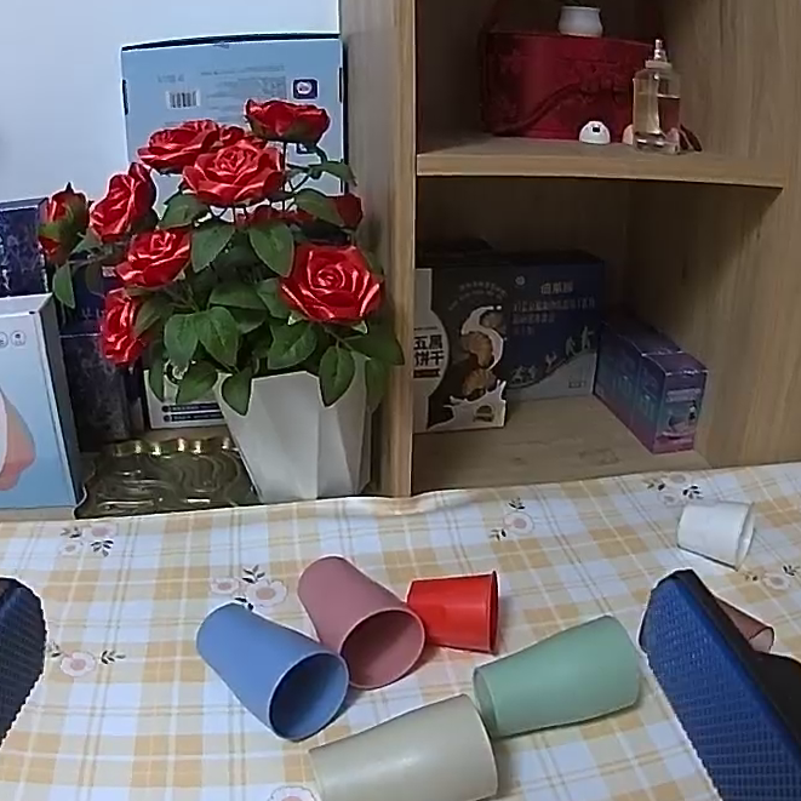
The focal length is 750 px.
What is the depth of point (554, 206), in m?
1.031
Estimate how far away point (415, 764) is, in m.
0.395
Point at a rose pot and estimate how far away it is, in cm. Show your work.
Position in the image: (301, 448)
Edge pixels: (236, 441), (365, 430)
Size in pixels = √((365 − 236)² + (441 − 430)²) = 129 px
Physical size ≈ 13.1 cm
Depth = focal length × physical size / size in pixels = 750 × 13.1 / 129 = 76.2 cm
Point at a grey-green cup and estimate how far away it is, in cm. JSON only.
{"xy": [584, 673], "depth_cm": 45.7}
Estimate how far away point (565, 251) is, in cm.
105.4
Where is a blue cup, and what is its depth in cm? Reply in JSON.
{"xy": [287, 694], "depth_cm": 50.0}
